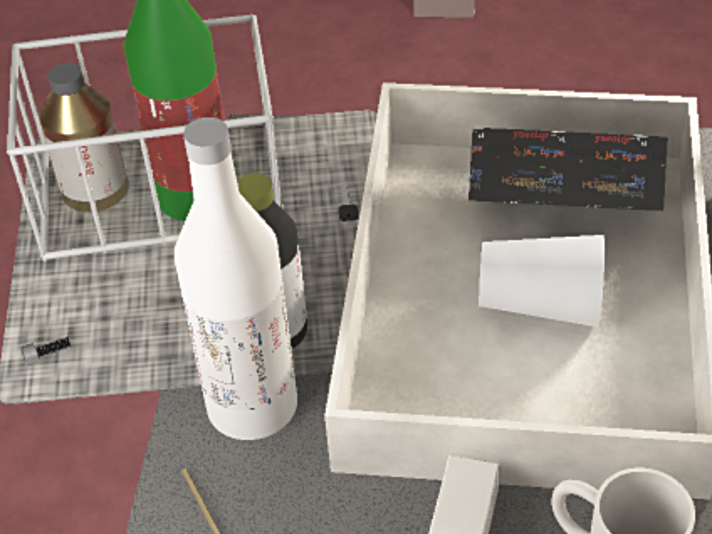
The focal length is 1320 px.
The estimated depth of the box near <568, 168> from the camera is 115.3 centimetres.
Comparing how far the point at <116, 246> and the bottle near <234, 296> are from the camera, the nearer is the bottle near <234, 296>.
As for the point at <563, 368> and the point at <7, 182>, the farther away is the point at <7, 182>.
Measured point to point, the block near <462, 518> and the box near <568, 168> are 34.0 centimetres apart.
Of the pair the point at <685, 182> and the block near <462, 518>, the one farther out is the point at <685, 182>.
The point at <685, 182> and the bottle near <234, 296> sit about 48.9 centimetres from each other.
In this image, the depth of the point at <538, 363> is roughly 112.2 centimetres.
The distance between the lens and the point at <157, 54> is 112.0 centimetres.
